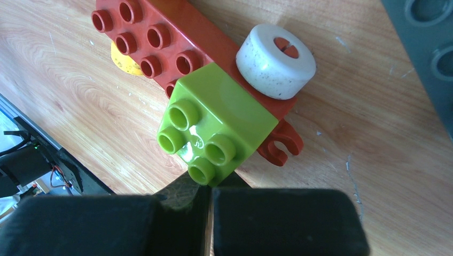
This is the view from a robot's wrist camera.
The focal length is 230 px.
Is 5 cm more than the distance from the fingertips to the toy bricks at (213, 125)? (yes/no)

no

